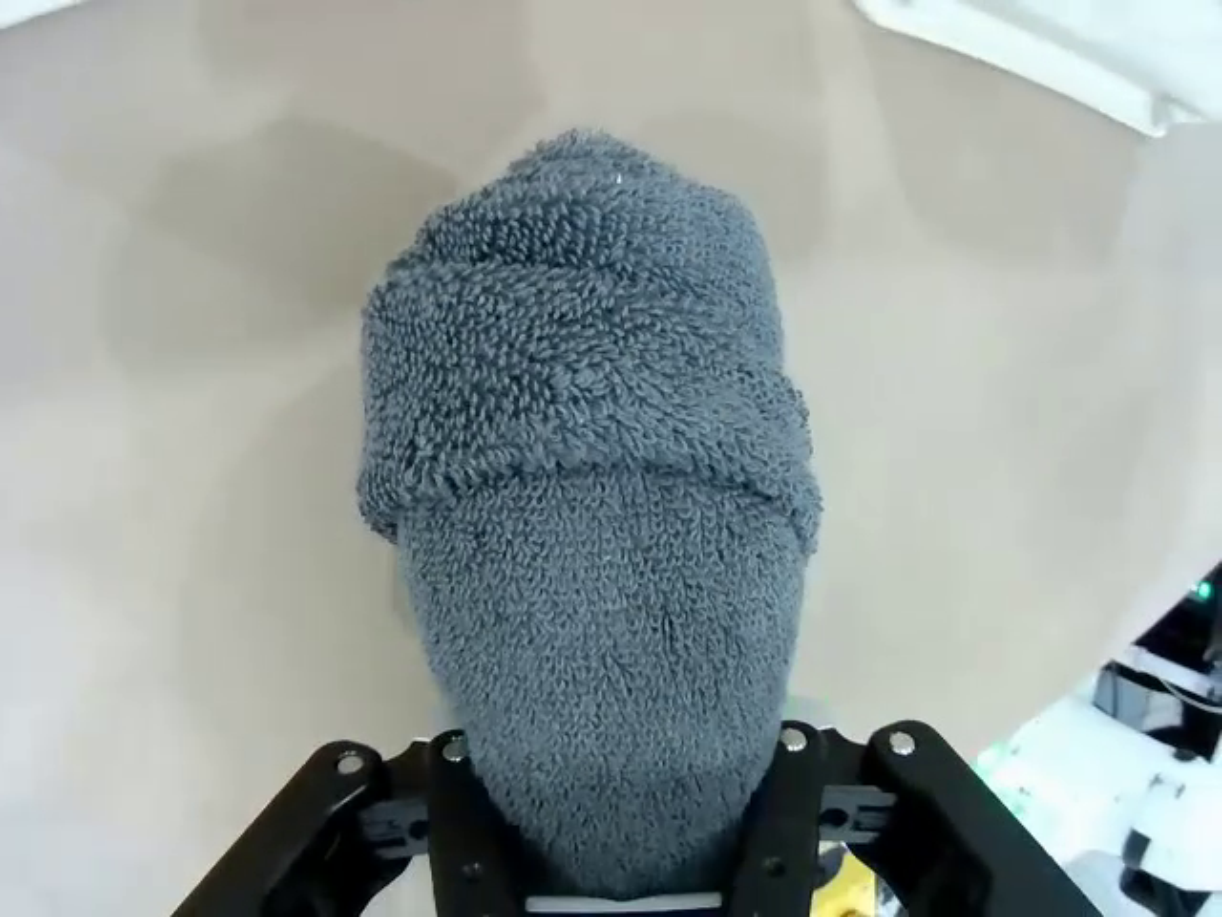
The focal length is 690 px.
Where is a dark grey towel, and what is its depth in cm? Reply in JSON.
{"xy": [587, 482], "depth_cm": 8.4}
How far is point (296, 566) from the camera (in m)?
0.155
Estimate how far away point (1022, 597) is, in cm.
28.0
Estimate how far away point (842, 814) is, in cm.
9.5
